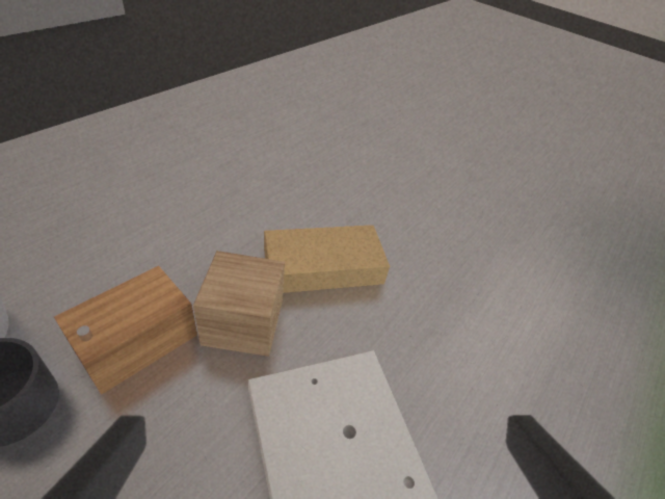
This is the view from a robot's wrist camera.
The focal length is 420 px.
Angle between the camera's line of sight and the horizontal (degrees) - 45°
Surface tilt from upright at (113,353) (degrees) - 1°
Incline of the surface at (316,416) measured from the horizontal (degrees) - 0°
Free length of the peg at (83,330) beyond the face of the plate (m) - 0.008 metres
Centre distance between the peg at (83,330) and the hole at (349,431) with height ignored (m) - 0.190 metres
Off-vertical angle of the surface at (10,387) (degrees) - 90°
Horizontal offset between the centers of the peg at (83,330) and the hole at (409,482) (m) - 0.235 metres
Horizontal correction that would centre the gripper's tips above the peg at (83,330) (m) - 0.188 metres
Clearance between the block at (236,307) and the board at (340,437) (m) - 0.023 metres
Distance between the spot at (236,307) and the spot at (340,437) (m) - 0.116 metres
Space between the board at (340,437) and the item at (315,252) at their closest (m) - 0.078 metres
